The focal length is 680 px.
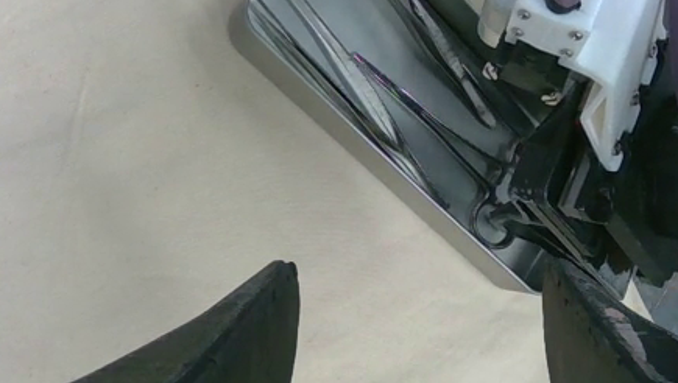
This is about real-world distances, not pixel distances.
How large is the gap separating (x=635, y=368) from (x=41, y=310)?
24.2 centimetres

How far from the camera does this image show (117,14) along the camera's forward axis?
0.287 metres

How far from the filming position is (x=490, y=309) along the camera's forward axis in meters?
0.344

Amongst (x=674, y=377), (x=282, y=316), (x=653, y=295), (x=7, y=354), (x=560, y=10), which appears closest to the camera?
(x=674, y=377)

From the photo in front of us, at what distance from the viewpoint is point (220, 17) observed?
30.2cm

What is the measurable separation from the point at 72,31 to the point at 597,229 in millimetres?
219

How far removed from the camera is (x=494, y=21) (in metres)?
0.189

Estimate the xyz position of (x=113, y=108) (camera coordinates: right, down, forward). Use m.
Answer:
(-0.089, -0.034, 0.284)

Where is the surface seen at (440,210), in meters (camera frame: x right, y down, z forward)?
(0.049, 0.009, 0.321)

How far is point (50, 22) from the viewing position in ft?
0.911

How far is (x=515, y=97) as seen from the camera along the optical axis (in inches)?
13.99

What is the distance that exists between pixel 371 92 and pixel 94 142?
0.124m

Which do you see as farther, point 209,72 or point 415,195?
point 415,195

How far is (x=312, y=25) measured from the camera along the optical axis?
0.317 m

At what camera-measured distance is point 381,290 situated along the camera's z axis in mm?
323

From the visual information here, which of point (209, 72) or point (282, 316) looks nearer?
point (282, 316)

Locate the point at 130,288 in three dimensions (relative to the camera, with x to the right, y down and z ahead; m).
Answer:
(-0.082, 0.039, 0.283)

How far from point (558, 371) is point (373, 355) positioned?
7.97 inches

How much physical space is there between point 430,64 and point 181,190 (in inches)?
5.40

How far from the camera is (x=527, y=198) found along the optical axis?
0.229 meters

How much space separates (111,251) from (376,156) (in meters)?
0.118

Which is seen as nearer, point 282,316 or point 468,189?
point 282,316

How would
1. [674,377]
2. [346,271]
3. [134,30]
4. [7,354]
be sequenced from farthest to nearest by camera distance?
[346,271] → [134,30] → [7,354] → [674,377]
